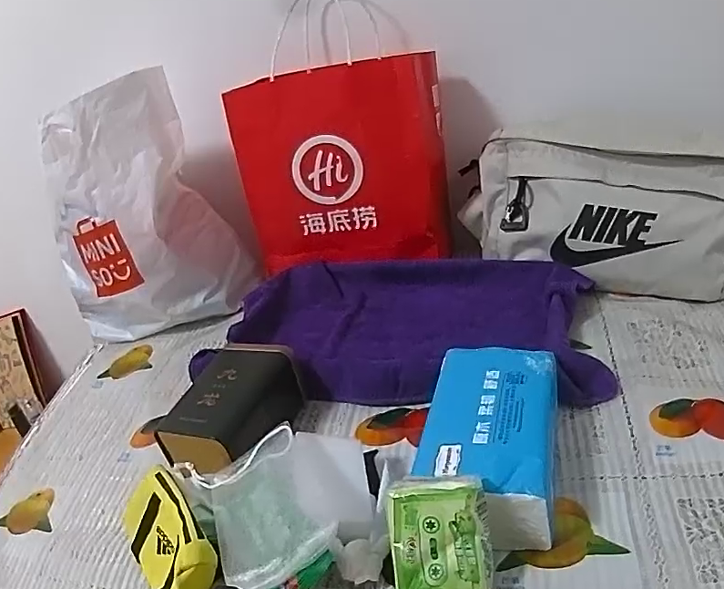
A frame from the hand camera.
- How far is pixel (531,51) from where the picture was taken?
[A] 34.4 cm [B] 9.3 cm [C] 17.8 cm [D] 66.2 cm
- D
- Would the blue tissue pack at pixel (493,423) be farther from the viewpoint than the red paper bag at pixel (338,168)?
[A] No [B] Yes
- A
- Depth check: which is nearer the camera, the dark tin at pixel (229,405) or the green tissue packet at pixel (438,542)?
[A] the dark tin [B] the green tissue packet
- B
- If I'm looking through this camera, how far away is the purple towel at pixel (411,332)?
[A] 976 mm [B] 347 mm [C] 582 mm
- C
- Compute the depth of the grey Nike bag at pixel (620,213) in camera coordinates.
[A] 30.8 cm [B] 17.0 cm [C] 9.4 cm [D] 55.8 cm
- D
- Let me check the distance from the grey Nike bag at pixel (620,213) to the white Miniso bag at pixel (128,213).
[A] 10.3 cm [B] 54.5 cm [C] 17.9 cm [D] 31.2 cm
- B
